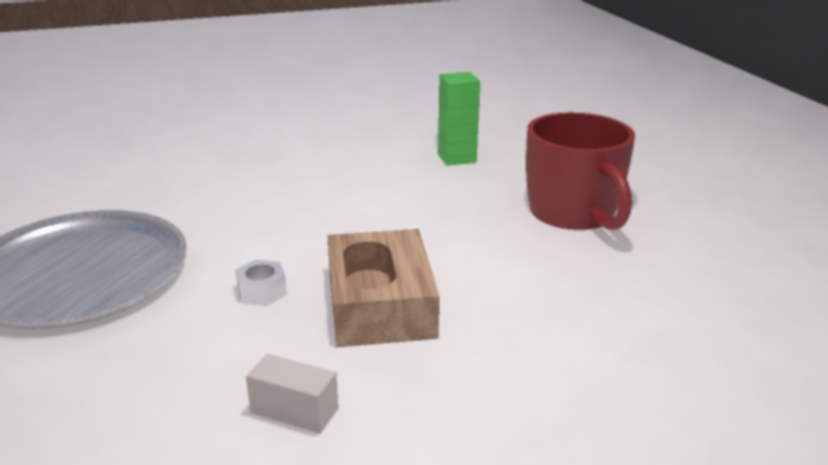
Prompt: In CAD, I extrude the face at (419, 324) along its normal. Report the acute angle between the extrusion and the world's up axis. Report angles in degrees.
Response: 90

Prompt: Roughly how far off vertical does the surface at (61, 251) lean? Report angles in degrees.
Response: 90

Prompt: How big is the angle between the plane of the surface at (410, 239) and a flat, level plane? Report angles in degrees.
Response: 0

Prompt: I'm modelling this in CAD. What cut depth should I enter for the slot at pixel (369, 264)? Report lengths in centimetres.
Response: 2.4

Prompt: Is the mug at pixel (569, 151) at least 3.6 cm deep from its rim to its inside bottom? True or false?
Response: true

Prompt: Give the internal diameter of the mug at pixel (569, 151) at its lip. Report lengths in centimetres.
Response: 7.7

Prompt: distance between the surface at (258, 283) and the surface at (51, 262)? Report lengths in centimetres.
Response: 17.2

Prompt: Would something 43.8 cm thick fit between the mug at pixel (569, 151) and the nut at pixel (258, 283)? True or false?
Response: false

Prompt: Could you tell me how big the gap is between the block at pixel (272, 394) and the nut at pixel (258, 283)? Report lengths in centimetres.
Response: 8.8

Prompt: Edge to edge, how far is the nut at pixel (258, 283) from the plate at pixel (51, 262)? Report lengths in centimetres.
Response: 4.4

